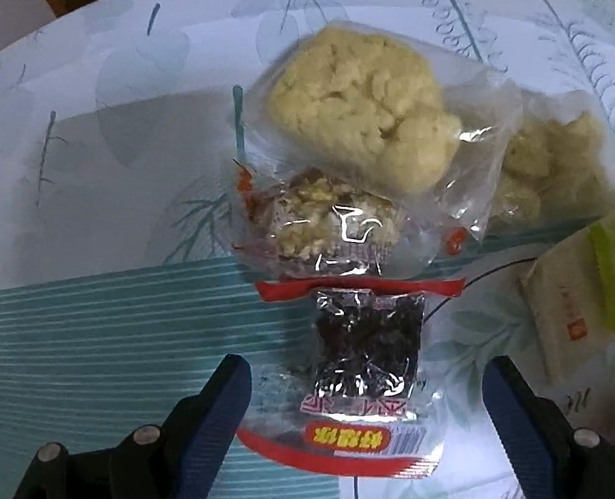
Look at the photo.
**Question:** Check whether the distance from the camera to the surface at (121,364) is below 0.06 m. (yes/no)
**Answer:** no

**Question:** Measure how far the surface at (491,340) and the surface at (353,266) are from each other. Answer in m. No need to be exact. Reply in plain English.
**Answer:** The distance is about 0.07 m.

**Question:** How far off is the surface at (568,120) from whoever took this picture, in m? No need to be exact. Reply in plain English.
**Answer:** Close to 0.13 m.

